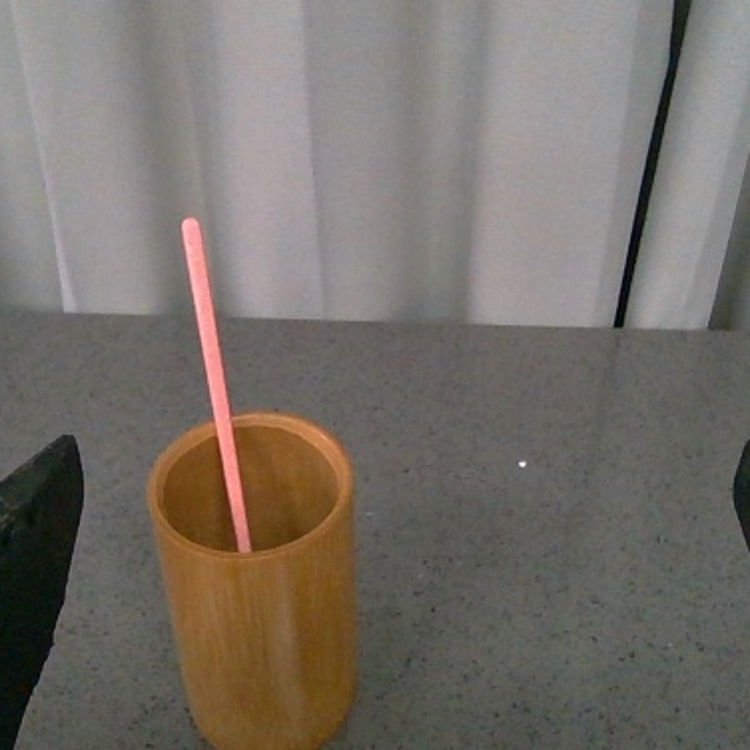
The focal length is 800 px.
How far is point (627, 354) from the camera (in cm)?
60.5
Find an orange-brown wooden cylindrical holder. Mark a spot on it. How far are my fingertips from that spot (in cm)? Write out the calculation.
Where the fingertips would meet: pixel (390, 459), depth ≈ 10.0 cm
Orange-brown wooden cylindrical holder: pixel (262, 619), depth ≈ 29.2 cm
Forward = object depth - fingertip depth = 29.2 - 10.0 = 19.2 cm
Right of the fingertips ≈ -3.2 cm
Down from the fingertips ≈ 10.2 cm
Straight-line distance = √(forward² + right² + down²) = √(19.2² + (-3.2)² + 10.2²) = 22.0 cm
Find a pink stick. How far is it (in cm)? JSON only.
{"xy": [214, 360], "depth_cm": 33.2}
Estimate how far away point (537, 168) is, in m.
0.577
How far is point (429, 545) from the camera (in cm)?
44.6
